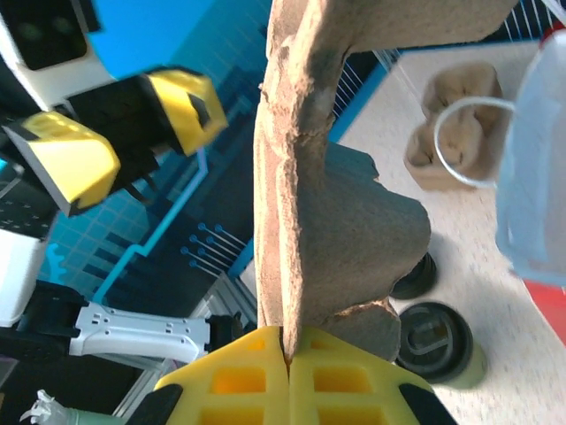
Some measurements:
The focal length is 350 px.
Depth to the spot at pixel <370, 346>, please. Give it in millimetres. About 112 mm.
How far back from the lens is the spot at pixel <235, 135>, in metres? Around 0.821 m.
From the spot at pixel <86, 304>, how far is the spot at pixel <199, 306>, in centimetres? Approximately 43.2 cm.
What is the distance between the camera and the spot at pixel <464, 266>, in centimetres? Roughly 49.7 cm from the viewpoint.
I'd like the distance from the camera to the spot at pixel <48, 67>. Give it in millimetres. About 223 mm.
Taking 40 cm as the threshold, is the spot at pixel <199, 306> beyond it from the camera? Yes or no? yes
